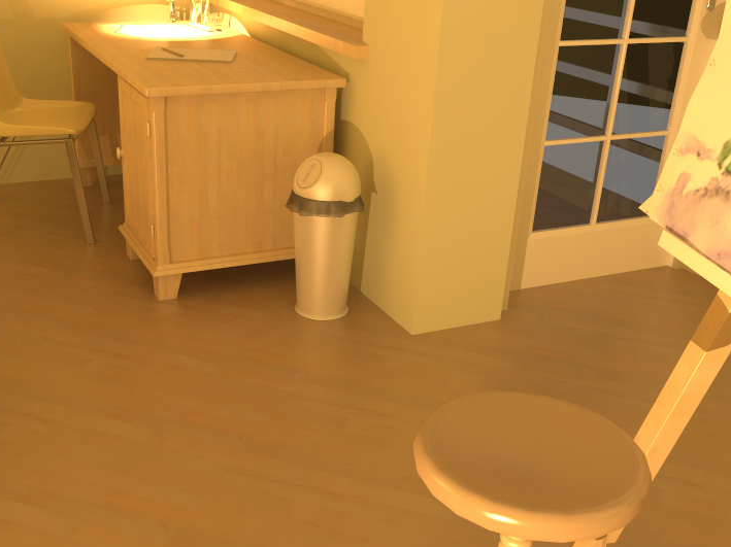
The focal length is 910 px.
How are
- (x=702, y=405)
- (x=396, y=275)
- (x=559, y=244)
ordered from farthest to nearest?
(x=559, y=244)
(x=396, y=275)
(x=702, y=405)

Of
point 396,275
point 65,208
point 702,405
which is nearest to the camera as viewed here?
point 702,405

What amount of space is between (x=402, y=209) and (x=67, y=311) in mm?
1136

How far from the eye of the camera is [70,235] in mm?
3568

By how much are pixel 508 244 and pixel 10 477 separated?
1668 millimetres

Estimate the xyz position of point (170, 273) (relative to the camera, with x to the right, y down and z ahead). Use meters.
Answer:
(-0.65, 0.00, 3.02)

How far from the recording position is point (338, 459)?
2.26 m

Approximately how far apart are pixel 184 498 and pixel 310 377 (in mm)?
655

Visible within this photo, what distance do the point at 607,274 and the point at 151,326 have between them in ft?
5.67

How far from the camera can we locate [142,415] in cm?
239

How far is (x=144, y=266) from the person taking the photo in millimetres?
3325

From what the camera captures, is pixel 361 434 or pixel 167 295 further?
pixel 167 295

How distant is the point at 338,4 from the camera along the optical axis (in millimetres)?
3379

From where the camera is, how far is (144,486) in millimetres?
2105

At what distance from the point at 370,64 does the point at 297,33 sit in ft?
1.58

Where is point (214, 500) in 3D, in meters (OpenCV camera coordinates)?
(-0.35, 0.52, 2.08)

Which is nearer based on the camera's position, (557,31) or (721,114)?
(721,114)

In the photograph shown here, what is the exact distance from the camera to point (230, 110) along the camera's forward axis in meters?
2.95

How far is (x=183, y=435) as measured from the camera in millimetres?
2315

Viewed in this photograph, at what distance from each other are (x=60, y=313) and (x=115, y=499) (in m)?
1.04

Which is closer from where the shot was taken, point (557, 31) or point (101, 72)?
point (557, 31)

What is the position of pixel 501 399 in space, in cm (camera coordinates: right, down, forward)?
(22, 21, 150)

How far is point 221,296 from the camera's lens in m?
3.12
